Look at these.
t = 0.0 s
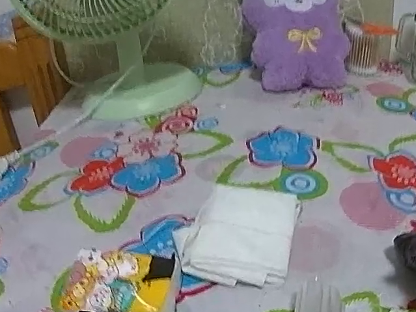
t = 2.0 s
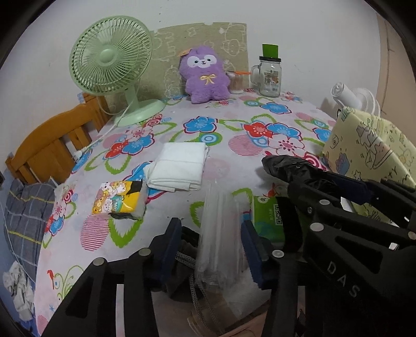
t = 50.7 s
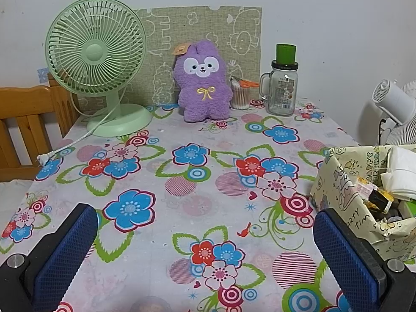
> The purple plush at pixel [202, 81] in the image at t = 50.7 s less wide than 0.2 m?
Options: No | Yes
Yes
